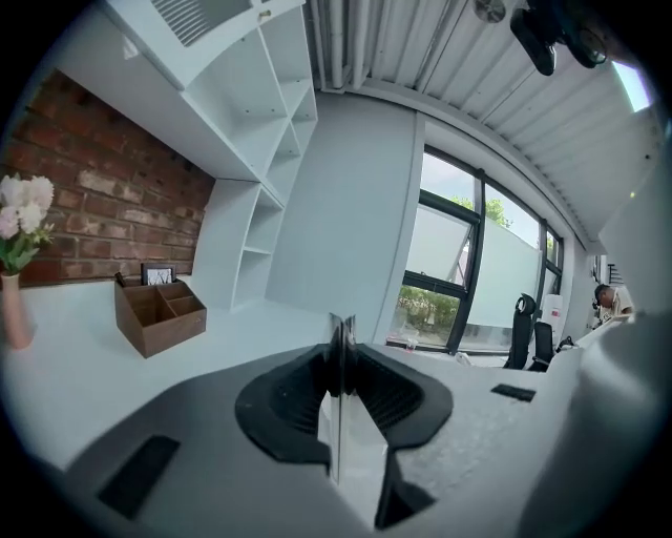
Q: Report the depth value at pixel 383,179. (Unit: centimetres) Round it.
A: 112
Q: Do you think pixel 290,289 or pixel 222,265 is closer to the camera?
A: pixel 222,265
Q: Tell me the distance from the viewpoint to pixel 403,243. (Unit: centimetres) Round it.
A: 114
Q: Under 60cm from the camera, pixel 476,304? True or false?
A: false
